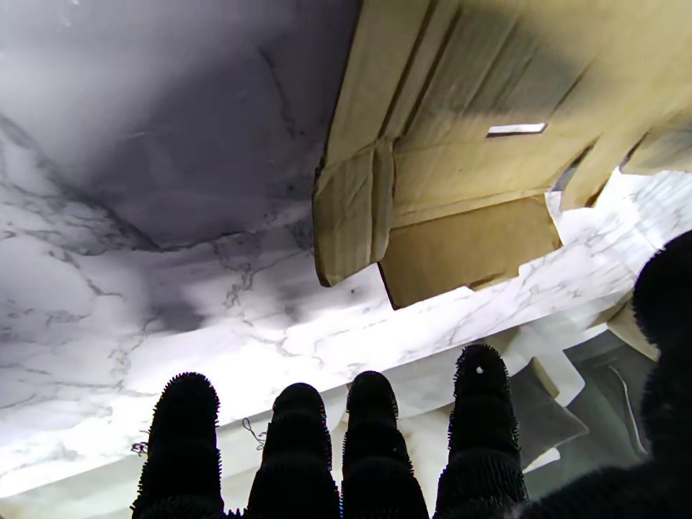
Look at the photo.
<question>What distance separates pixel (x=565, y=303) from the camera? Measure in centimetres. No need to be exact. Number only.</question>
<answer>46</answer>
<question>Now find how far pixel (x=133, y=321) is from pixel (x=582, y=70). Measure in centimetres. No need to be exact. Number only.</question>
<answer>17</answer>
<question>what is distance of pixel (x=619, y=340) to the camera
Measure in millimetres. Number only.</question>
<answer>963</answer>
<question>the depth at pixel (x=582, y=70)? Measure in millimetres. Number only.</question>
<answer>116</answer>
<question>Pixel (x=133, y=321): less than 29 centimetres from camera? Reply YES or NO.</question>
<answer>YES</answer>
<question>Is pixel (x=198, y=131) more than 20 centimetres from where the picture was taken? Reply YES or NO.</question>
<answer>NO</answer>
